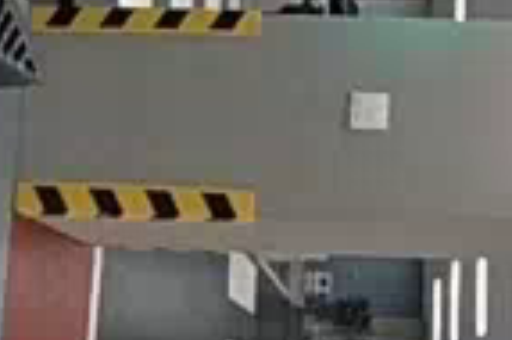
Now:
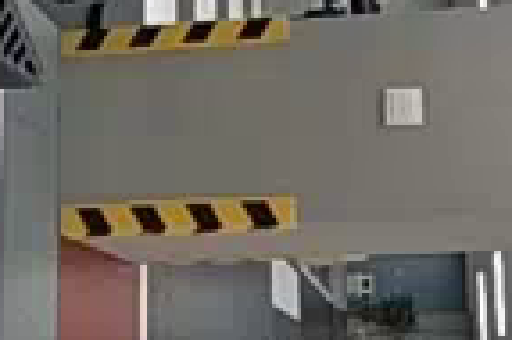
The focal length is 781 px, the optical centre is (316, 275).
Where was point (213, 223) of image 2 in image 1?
[170, 211]
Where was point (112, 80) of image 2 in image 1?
[81, 59]
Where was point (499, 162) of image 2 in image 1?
[458, 174]
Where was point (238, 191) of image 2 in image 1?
[198, 181]
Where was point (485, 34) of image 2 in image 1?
[456, 46]
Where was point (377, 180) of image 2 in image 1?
[338, 182]
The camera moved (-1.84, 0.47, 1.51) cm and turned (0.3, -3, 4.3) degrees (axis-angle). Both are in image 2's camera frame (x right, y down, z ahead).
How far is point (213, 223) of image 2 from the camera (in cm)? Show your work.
Same point in image 1: (170, 211)
Lens distortion: small
Without the rotation = (170, 211) rotated by (-0.3, 3, -4.3) degrees = (208, 225)
Shift in x = 208 − 213 = -5 px, too small to triangulate
Depth by eye ≈ 257.6 cm
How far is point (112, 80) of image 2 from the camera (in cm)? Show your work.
Same point in image 1: (81, 59)
Lens distortion: small
Without the rotation = (81, 59) rotated by (-0.3, 3, -4.3) degrees = (110, 83)
Shift in y = 83 − 80 = 3 px, too small to triangulate
Depth by eye ≈ 265.3 cm
